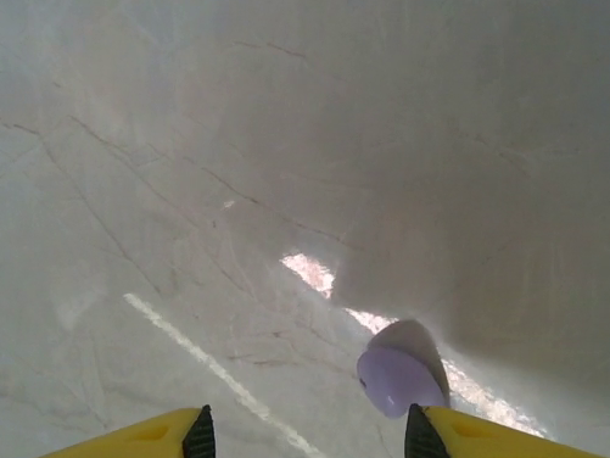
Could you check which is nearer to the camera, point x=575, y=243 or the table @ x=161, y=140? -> Point x=575, y=243 is closer.
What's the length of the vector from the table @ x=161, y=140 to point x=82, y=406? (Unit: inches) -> It's about 4.3 inches.
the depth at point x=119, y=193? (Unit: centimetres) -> Somewhere near 13.4 centimetres.
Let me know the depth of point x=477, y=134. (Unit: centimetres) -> Depth: 9.2 centimetres.
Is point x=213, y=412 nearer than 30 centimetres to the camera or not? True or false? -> true
